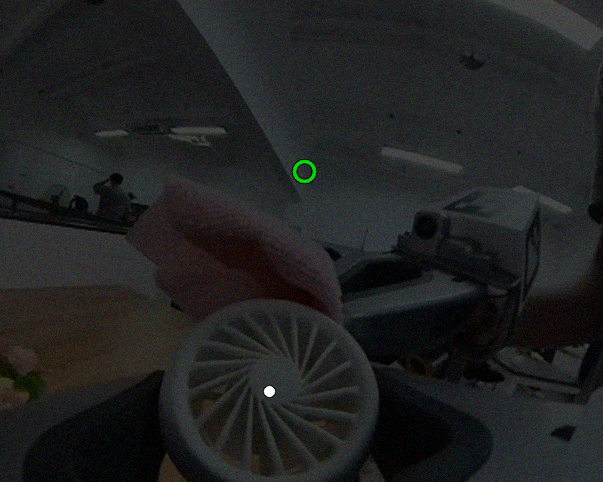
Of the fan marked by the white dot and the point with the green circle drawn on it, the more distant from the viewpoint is the point with the green circle drawn on it.
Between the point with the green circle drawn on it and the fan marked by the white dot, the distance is 14.9 feet.
